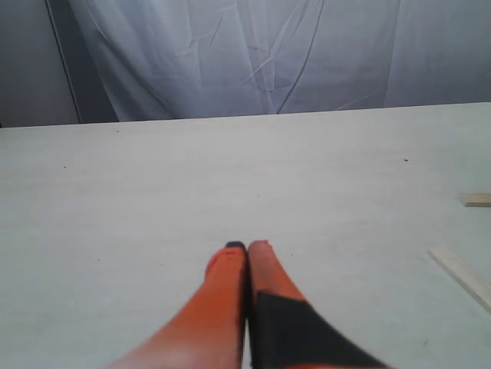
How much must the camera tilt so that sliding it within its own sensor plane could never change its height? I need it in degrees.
57 degrees.

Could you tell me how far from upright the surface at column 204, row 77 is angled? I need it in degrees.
2 degrees.

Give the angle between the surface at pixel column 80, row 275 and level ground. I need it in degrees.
0 degrees.

